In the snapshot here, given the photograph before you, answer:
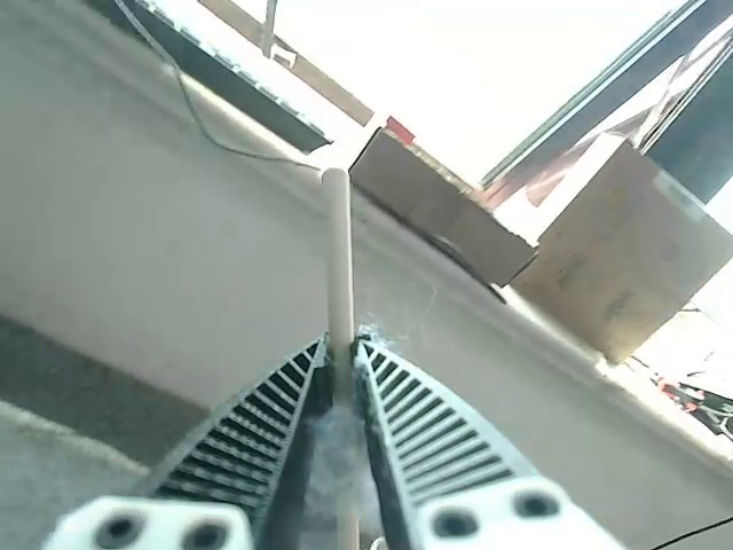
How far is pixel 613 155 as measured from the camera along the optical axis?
0.513 metres

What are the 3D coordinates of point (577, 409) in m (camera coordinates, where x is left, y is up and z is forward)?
(-0.236, -0.148, 0.578)

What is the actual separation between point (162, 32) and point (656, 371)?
0.720 metres

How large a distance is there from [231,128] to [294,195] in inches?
3.03

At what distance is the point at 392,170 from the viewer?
43.1 cm

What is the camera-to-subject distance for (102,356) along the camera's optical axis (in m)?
0.501

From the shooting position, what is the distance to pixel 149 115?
40.9 cm

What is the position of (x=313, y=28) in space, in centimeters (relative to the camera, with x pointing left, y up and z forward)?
(7.4, 34.8, 72.4)

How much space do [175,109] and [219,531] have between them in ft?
1.254

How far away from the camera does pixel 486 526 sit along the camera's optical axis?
7.2 centimetres

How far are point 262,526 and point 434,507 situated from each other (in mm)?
26

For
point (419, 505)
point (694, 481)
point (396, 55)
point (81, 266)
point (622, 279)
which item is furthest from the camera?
point (396, 55)

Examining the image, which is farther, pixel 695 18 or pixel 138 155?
pixel 695 18

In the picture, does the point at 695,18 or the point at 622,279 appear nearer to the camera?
the point at 622,279

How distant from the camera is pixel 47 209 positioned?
43.8 cm

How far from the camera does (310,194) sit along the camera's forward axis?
0.435m

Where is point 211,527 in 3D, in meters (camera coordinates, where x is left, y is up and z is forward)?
(0.022, -0.035, 0.072)

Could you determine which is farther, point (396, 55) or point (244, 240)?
point (396, 55)

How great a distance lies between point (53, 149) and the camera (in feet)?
1.365

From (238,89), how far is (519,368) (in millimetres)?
385

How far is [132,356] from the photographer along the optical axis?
1.655 feet

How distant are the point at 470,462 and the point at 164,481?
4.9cm

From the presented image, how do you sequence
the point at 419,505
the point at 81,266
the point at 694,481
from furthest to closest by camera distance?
1. the point at 694,481
2. the point at 81,266
3. the point at 419,505
